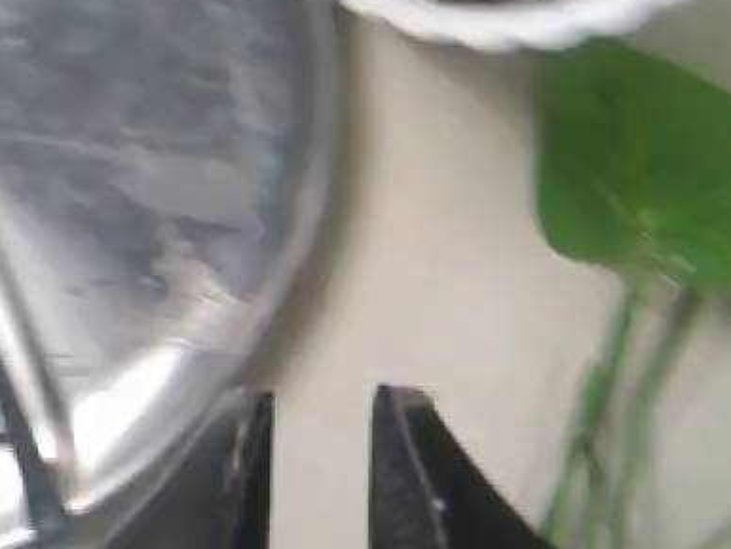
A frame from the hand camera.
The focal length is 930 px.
I want the one farther from the camera, the spot at pixel (401, 492) or the plate at pixel (145, 75).
plate at pixel (145, 75)

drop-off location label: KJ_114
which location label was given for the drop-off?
It's KJ_114

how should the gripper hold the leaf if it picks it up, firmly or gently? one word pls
Gently

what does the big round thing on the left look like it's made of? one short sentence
It looks like it's made of shiny metal.

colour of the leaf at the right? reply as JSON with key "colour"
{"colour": "green"}

